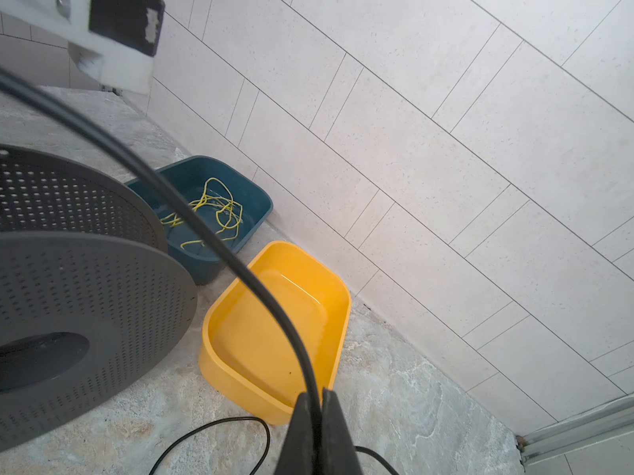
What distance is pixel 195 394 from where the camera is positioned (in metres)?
0.28

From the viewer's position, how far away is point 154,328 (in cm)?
18.5

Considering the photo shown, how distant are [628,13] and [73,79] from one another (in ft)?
3.07

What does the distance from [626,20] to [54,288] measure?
59.5 cm

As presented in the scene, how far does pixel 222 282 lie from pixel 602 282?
601mm

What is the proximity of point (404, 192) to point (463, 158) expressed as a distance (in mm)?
104

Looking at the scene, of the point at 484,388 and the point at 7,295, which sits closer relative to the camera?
the point at 7,295

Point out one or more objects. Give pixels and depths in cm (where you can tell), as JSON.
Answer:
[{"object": "yellow bin", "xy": [232, 382], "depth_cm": 25.9}, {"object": "thin black cable", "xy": [246, 271]}]

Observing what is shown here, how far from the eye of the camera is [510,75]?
1.291 ft

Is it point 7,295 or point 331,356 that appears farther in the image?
point 331,356

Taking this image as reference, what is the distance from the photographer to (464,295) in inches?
20.09

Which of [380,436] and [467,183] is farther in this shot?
[467,183]

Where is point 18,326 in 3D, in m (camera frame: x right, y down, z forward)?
(-0.127, 0.035, 0.112)

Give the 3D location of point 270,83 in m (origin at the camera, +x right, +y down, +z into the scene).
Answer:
(-0.088, -0.274, 0.531)

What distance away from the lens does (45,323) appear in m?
0.12

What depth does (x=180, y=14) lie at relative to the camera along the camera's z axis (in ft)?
1.83

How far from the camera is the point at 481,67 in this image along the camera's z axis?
1.325ft

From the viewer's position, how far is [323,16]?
463mm
